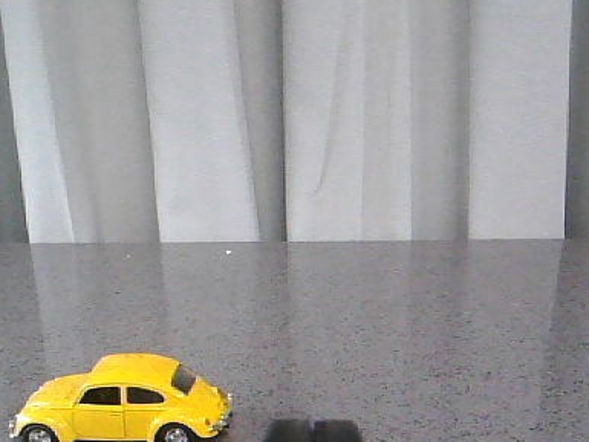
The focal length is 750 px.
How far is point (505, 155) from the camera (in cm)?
73.2
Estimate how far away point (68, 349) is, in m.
0.514
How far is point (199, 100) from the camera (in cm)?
72.8
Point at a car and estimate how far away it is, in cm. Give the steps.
Location: (144, 398)
Edges: (26, 403), (231, 403)
Size in pixels = 231 − 26 = 205 px
True size ≈ 10.5 cm
Depth = focal length × true size / size in pixels = 750 × 10.5 / 205 = 38.4 cm
